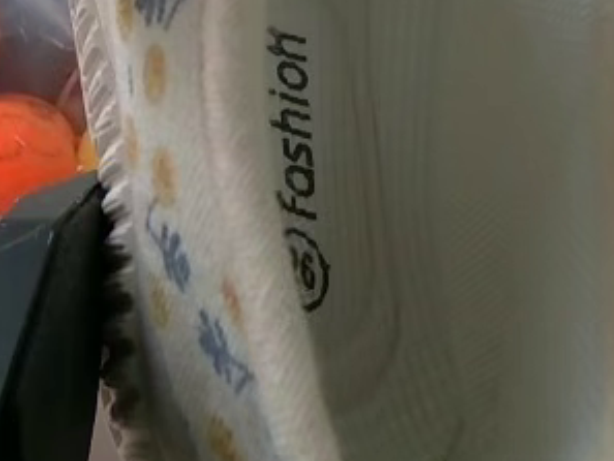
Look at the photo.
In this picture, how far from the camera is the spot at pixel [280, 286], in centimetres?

About 6.3 cm.

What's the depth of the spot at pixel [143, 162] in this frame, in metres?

I'd say 0.073 m.

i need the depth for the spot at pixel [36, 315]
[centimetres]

It's 6.9 cm away.

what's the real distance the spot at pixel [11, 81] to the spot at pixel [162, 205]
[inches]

Around 11.7 in.

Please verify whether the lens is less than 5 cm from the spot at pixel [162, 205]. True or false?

false

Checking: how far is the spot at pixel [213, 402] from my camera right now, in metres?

Looks like 0.072 m.

